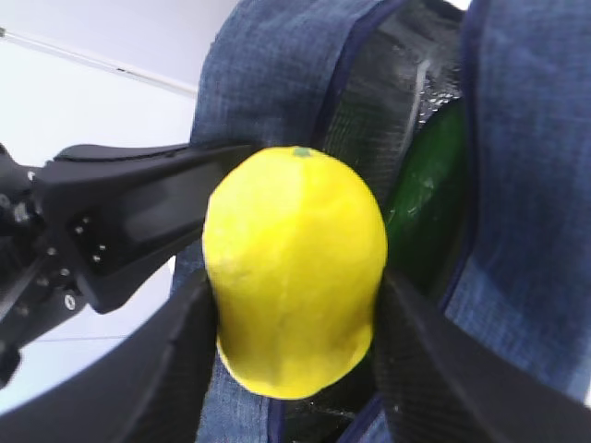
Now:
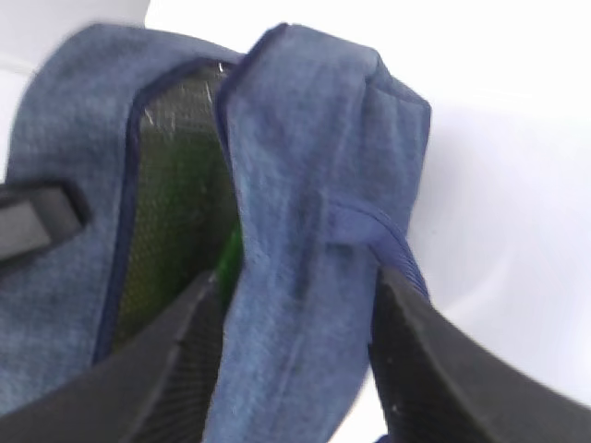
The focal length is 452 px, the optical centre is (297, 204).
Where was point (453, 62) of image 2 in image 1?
out of view
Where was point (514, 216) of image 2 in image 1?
out of view
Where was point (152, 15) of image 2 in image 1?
hidden
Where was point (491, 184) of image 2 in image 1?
out of view
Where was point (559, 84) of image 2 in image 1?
out of view
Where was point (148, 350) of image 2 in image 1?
on the gripper
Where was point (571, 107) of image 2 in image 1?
out of view
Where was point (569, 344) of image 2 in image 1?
out of view
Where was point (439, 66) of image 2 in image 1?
out of view
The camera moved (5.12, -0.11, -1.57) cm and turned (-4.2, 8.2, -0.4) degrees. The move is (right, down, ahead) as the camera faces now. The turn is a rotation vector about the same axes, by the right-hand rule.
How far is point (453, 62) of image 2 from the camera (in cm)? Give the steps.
Same point in image 1: out of view, so can't triangulate
Depth ≈ 29.7 cm
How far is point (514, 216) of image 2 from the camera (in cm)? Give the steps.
Same point in image 1: out of view, so can't triangulate
Depth ≈ 26.3 cm
